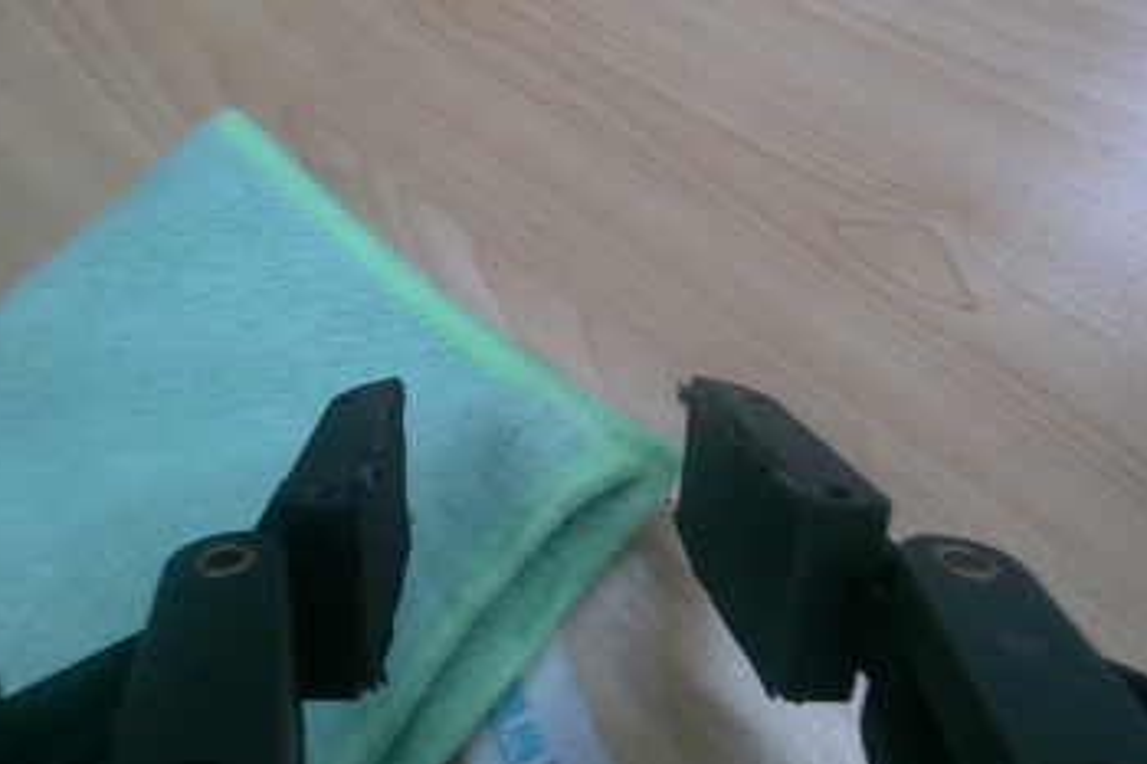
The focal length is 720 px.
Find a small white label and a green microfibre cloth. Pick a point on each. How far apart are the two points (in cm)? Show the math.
Small white label: pixel (535, 745), depth ≈ 11.2 cm
Green microfibre cloth: pixel (93, 437), depth ≈ 12.4 cm
Difference across the image ≈ 9.0 cm
Depth difference = 12.4 - 11.2 = 1.2 cm
Distance = √(difference across the image² + depth difference²) = √(9.0² + 1.2²) = 9.1 cm
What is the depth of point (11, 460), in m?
0.124
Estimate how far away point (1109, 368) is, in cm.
12.9
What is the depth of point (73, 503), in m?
0.126
